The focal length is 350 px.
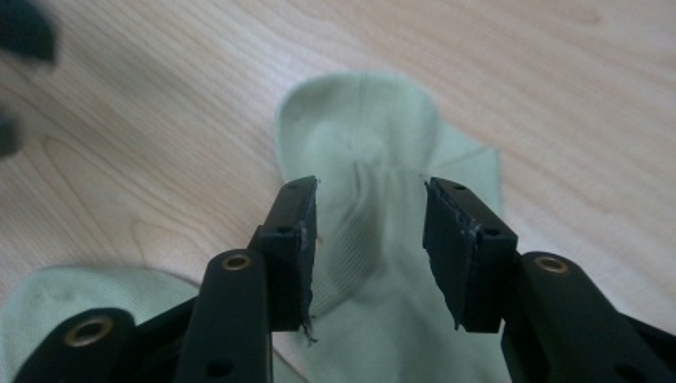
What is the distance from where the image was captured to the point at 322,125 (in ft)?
0.42

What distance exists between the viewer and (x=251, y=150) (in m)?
0.15

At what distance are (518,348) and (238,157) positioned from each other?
12.3 centimetres

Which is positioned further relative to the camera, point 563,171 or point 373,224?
point 563,171

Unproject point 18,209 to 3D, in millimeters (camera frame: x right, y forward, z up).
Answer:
(-130, 140, -8)

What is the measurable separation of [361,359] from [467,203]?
0.181ft

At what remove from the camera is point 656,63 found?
0.17 metres

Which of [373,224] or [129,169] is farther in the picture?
[129,169]

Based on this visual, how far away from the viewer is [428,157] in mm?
129

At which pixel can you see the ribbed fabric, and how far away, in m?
[375,209], 0.113 m

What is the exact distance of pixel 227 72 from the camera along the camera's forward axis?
6.44 inches

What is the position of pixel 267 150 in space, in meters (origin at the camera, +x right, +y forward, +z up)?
(-0.030, 0.150, 0.017)

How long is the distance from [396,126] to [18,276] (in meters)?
0.15

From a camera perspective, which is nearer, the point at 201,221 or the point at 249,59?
the point at 201,221

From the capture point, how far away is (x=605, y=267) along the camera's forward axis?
13.6 cm

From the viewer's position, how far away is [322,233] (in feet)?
0.38

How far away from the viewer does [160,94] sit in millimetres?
159

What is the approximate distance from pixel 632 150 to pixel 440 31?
10.3 centimetres
